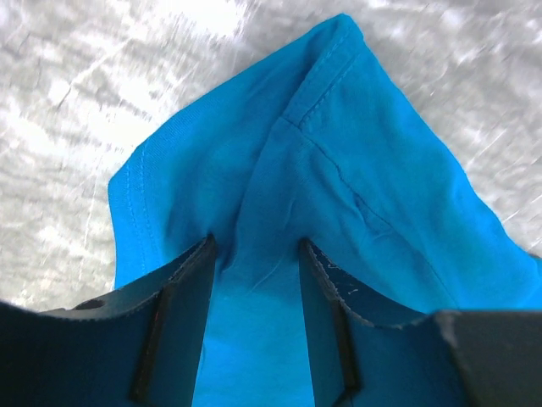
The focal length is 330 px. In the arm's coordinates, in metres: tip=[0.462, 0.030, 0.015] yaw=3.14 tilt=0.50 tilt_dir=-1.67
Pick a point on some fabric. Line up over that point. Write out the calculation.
Fabric: pixel (307, 146)
Going straight down, the gripper lands at: (256, 245)
Gap right in the image ≈ 0.020 m
Gap up in the image ≈ 0.045 m
Image right, in the arm's axes = (cos(yaw), sin(yaw)) = (cos(3.14), sin(3.14)) = (-1.000, 0.002)
Image up, in the arm's axes = (-sin(yaw), cos(yaw)) = (-0.002, -1.000)
Move = gap right × image right + gap up × image up = 0.020 × (-1.000, 0.002) + 0.045 × (-0.002, -1.000) = (-0.020, -0.045) m
Target = tip + move = (0.462, 0.030) + (-0.020, -0.045) = (0.442, -0.015) m
Distance to move = √((-0.020)² + (-0.045)²) = 0.049 m
Lined up already (within 0.02 m)? 0.049 ≥ 0.02, so no
